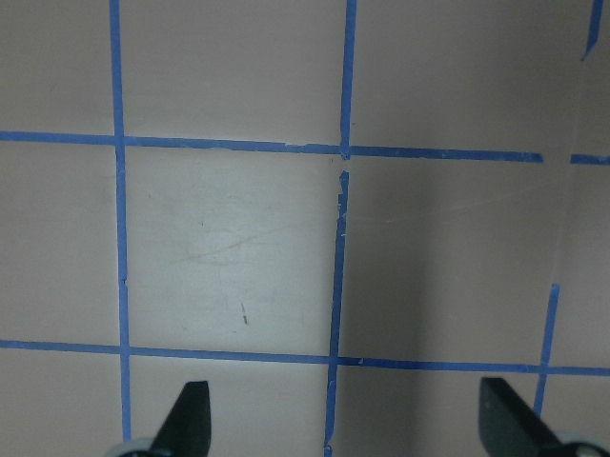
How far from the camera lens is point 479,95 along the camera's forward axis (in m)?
0.453

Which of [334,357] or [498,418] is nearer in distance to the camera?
[498,418]

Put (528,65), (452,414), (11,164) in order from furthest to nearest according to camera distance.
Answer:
(452,414), (11,164), (528,65)

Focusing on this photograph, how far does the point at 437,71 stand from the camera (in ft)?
1.476

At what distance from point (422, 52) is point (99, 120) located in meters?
0.342

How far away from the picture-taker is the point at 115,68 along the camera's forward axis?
0.456 metres

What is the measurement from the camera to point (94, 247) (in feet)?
1.609

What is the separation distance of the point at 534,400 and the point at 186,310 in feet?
1.360

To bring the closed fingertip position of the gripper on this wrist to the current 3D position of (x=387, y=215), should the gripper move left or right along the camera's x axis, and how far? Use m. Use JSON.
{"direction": "right", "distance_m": 0.074}

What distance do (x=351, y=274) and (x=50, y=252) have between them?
33.7 cm

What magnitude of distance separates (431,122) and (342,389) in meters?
0.316

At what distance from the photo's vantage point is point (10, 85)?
1.514 ft

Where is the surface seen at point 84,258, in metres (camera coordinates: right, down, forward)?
(-0.249, 0.031, 0.493)

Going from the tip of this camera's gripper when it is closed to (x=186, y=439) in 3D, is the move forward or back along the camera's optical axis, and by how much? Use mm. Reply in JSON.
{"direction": "back", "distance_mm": 41}

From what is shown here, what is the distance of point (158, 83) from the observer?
1.503 ft

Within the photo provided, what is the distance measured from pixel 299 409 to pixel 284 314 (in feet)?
0.391

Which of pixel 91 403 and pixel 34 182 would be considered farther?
pixel 91 403

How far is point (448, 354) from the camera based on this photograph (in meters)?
0.504

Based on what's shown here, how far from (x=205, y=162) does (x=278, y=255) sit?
0.420 feet

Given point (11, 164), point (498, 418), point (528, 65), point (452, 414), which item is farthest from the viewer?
point (452, 414)

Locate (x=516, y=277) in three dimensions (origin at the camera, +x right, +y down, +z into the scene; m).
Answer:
(0.229, 0.052, 0.486)

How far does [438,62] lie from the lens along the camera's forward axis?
448 millimetres

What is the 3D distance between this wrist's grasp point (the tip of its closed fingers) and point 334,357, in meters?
0.359

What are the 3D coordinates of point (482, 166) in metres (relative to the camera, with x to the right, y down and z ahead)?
(0.184, -0.068, 0.466)

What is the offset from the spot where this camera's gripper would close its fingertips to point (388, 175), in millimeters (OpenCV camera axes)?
(73, -116, 310)

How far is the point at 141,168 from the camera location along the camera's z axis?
474 mm

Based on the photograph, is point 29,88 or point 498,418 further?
point 29,88
